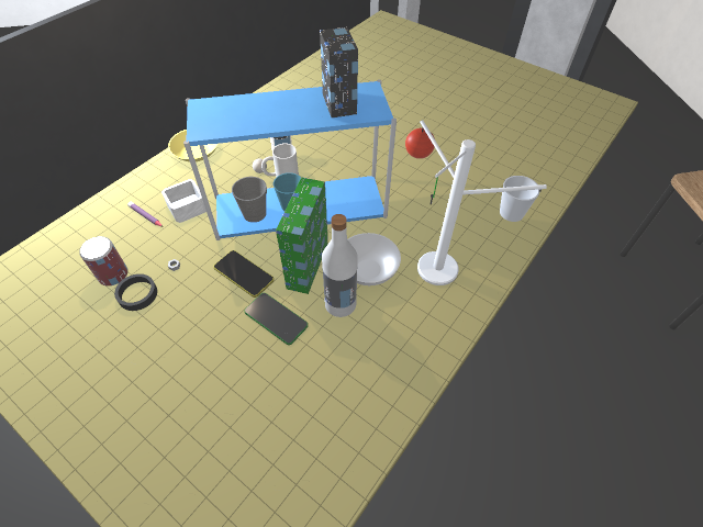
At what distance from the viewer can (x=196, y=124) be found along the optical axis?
1.071m

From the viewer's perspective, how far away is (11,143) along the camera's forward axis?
3.929ft

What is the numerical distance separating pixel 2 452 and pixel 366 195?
150.3cm

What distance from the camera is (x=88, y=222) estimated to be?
1323 millimetres

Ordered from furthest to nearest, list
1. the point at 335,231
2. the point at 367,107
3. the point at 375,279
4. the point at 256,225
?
the point at 256,225
the point at 375,279
the point at 367,107
the point at 335,231

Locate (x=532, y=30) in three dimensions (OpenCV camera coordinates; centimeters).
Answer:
(73.1, -94.4, 194.2)

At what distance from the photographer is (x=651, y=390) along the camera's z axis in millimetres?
1778

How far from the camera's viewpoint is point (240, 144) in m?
1.530

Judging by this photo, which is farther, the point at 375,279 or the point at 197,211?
the point at 197,211

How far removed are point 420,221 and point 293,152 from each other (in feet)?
1.355

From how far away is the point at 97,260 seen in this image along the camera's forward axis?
3.648 feet

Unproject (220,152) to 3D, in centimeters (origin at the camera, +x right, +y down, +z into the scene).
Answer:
(-41.2, -35.0, 150.7)

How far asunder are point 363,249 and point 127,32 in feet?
2.844

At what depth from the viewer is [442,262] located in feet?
3.902

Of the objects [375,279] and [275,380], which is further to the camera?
[375,279]

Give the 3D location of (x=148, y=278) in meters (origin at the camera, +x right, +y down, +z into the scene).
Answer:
(-0.498, 0.036, 1.180)

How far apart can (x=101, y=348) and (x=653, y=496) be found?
1710 mm

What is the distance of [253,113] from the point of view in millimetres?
1097

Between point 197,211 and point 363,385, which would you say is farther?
point 197,211

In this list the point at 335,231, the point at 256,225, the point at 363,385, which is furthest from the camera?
the point at 256,225

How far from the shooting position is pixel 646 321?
195.8 centimetres

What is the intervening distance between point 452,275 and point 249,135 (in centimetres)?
58.7

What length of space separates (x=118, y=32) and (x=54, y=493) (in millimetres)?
1427
